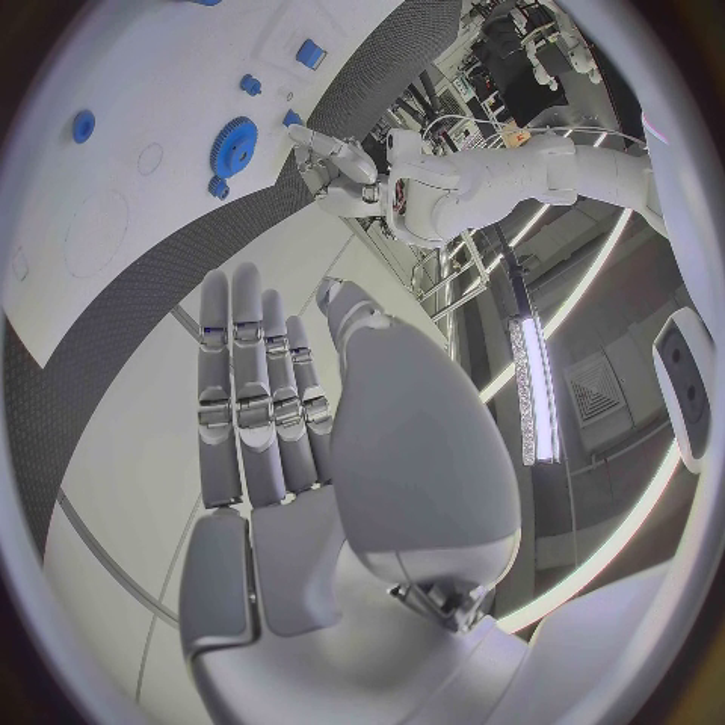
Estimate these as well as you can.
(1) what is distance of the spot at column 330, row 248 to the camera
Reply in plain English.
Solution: Around 115.9 cm.
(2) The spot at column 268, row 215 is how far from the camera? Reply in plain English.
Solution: 35.5 cm.
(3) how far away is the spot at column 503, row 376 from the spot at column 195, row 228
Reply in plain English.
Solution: Roughly 185.5 cm in a straight line.
